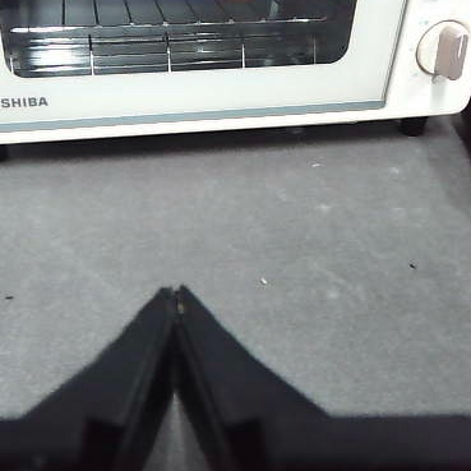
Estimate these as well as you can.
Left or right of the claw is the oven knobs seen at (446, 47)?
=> Right
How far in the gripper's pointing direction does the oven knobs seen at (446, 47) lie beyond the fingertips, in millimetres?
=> Approximately 284 mm
